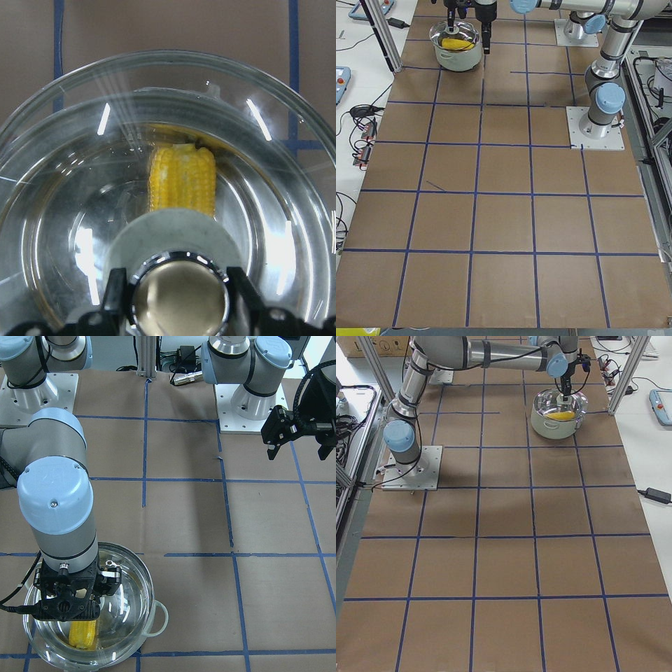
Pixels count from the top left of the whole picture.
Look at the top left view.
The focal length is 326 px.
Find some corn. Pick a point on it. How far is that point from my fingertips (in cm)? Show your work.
Where the fingertips would meet: pixel (176, 285), depth ≈ 16.0 cm
Corn: pixel (181, 179), depth ≈ 23.0 cm
Ahead = object depth - fingertip depth = 23.0 - 16.0 = 7.0 cm
Right of the fingertips ≈ 0.9 cm
Down from the fingertips ≈ -4.9 cm
Distance = √(ahead² + right² + down²) = √(7.0² + 0.9² + (-4.9)²) = 8.6 cm
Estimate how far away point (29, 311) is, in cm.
23.5
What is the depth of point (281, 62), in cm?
33.1
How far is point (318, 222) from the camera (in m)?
0.211
